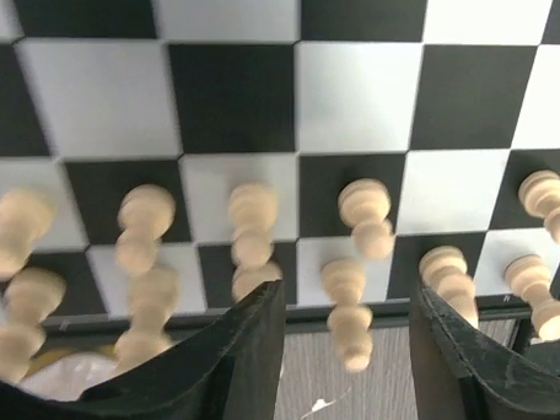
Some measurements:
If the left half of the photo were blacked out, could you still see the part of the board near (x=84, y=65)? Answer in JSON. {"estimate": "no"}
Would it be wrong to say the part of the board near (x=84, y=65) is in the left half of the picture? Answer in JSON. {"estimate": "no"}
